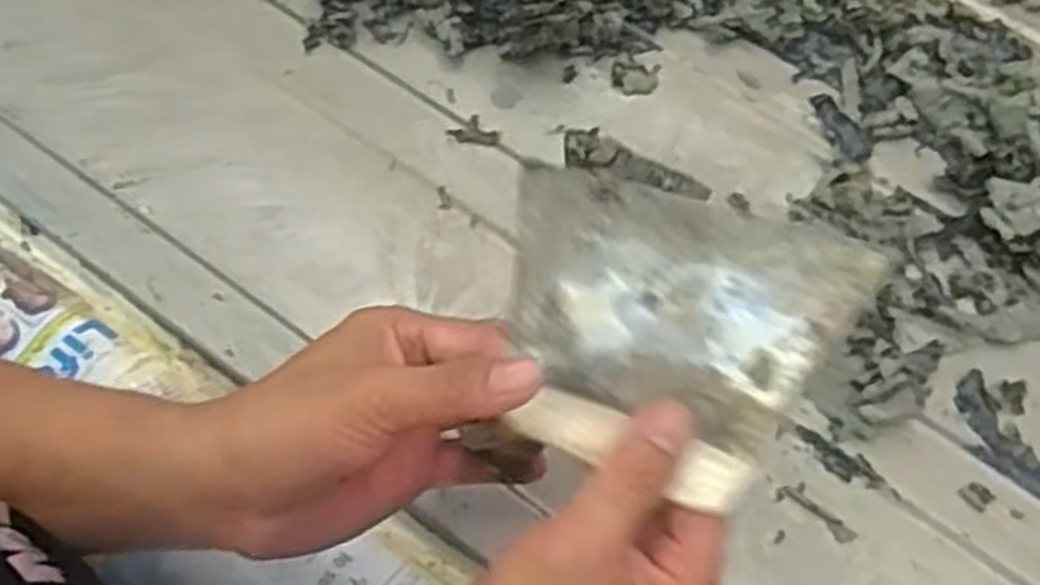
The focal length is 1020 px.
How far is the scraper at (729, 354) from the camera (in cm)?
36.1
